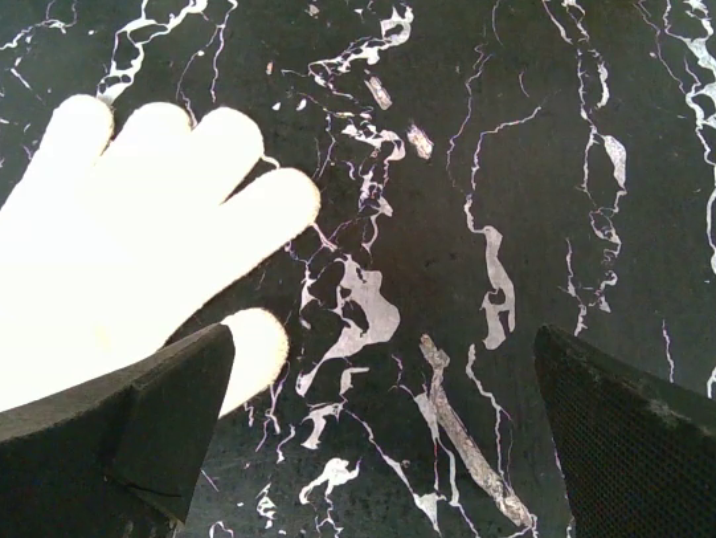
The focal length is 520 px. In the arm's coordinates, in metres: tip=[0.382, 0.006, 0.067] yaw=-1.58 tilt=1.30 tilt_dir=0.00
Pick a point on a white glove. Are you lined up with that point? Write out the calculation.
White glove: at (110, 243)
Where the gripper would land if lowered straight down: (389, 377)
Error right in the picture ≈ -0.114 m
Error up in the picture ≈ 0.053 m
Picture right, in the arm's axes = (cos(yaw), sin(yaw)) = (cos(-1.58), sin(-1.58)) = (-0.009, -1.000)
Picture up, in the arm's axes = (-sin(yaw), cos(yaw)) = (1.000, -0.009)
Move = error right × picture right + error up × picture up = -0.114 × (-0.009, -1.000) + 0.053 × (1.000, -0.009) = (0.054, 0.114) m
Goal = tip + move = (0.382, 0.006) + (0.054, 0.114) = (0.436, 0.120) m
Length of the move = √(0.054² + 0.114²) = 0.126 m
Lined up (within 0.02 m)? 0.126 ≥ 0.02, so no
